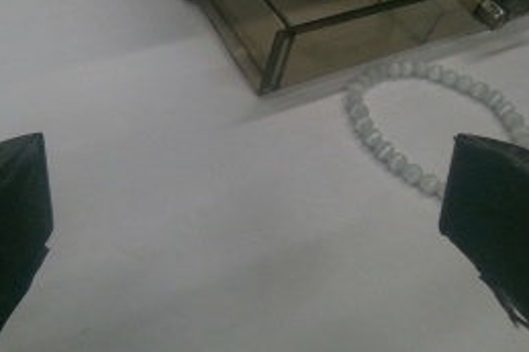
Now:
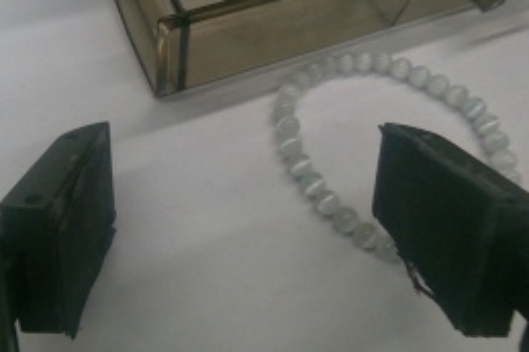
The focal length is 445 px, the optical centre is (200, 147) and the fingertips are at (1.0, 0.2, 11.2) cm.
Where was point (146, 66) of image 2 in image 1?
[247, 73]
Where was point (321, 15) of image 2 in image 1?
[372, 36]
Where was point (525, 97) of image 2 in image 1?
out of view
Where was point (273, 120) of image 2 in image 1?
[346, 109]
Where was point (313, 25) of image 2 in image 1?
[366, 43]
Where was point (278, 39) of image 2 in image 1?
[342, 54]
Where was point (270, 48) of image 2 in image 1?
[336, 60]
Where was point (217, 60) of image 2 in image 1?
[304, 65]
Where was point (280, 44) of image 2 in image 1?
[343, 57]
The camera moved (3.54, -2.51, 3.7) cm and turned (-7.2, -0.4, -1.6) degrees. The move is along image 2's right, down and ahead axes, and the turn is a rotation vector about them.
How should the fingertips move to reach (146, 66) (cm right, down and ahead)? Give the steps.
Match in image 1: (247, 73)
Lens distortion: small
Without the rotation = (247, 73) rotated by (7.2, 0.4, 1.6) degrees = (254, 15)
Shift in x = 254 - 146 = 108 px
Pixels from centre = 254 - 200 = 54 px
Depth = (focal length * move right - pixels from centre * move ahead) / shift = (445 * 3.54 - 54 * 3.7) / 108 = (1575.3 - 199.8) / 108 = 1375.5 / 108 = 12.7 cm
Right of the camera = (x - centre x) * depth / focal length = (146 - 200) * 12.7 / 445 = -1.5 cm
Down from the camera = (y - centre y) * depth / focal length = (66 - 147) * 12.7 / 445 = -2.3 cm
Offset = (right, down, depth) - fingertips = (-1.5, -2.3, 12.7) - (1.0, 0.2, 11.2) = (-2.5, -2.5, 1.5) cm
Would the fingertips close on that exact spot? no
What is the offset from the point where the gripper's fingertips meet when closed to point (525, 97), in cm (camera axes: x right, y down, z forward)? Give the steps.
Match in image 1: out of view, so can't triangulate
Depth by eye ≈ 13.3 cm
Right of the camera = (x - centre x) * depth / focal length = (525 - 200) * 13.3 / 445 = 9.7 cm
Down from the camera = (y - centre y) * depth / focal length = (97 - 147) * 13.3 / 445 = -1.5 cm
Offset = (right, down, depth) - fingertips = (9.7, -1.5, 13.3) - (1.0, 0.2, 11.2) = (8.7, -1.7, 2.1) cm
Would the fingertips close on that exact spot? no
